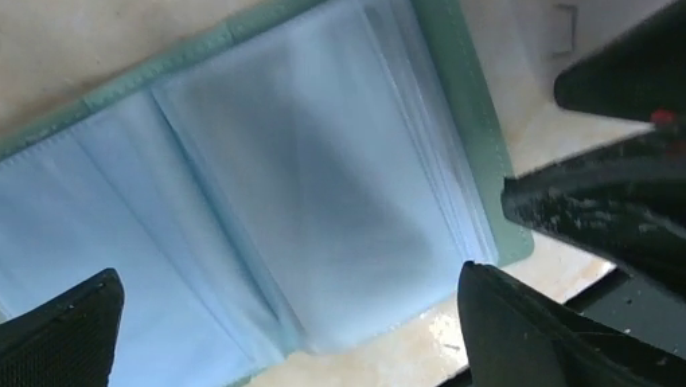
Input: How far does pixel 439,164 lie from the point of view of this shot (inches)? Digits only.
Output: 6.6
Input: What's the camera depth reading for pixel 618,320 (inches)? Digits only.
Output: 8.4
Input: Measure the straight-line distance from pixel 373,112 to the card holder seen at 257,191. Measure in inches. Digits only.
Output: 1.5
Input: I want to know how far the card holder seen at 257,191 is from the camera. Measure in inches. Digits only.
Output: 6.2
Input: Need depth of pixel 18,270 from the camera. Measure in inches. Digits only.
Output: 5.8
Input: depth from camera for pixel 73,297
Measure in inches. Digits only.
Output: 4.6
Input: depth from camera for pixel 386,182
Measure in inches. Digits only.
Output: 6.5
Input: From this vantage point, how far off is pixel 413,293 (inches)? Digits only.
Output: 7.1
